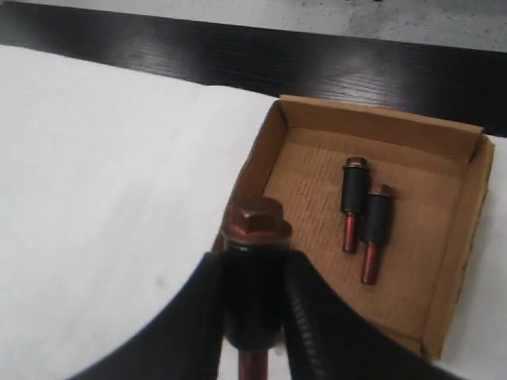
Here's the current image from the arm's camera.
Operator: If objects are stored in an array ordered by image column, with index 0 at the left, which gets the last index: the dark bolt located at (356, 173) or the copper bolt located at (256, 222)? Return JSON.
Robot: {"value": "the dark bolt"}
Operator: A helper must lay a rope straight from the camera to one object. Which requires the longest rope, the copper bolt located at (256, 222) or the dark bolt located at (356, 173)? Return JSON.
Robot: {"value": "the dark bolt"}
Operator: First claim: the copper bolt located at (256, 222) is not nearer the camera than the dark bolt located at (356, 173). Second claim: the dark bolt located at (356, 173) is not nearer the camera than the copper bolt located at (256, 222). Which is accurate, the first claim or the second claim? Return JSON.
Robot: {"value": "the second claim"}
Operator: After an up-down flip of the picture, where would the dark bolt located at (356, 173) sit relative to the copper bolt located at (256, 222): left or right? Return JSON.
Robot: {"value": "right"}
